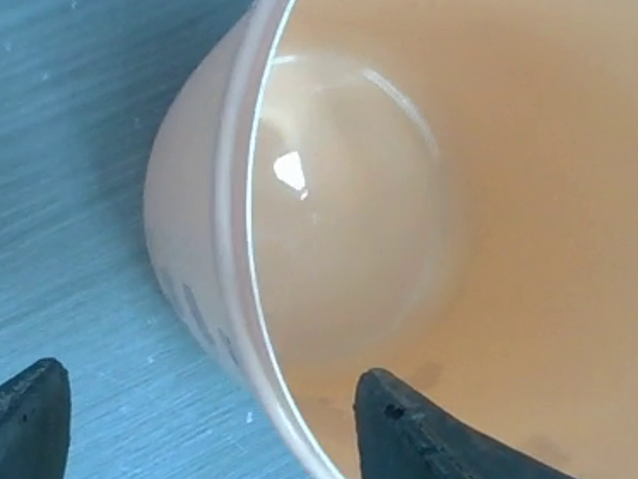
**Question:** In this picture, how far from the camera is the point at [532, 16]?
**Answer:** about 348 millimetres

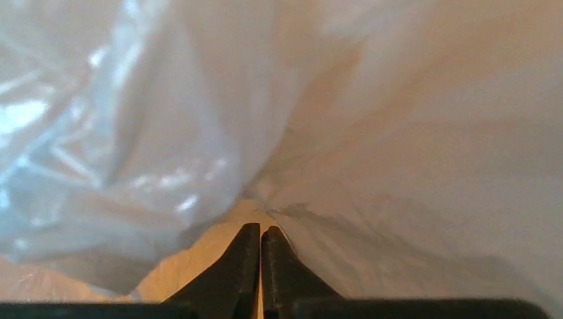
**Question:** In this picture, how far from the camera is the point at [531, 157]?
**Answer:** about 129 millimetres

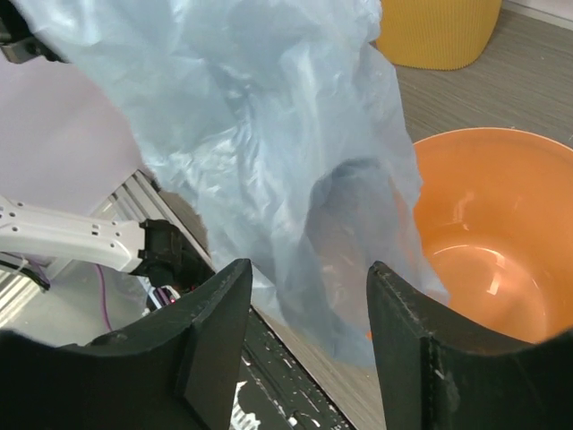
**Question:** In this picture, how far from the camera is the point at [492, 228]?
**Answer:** about 480 millimetres

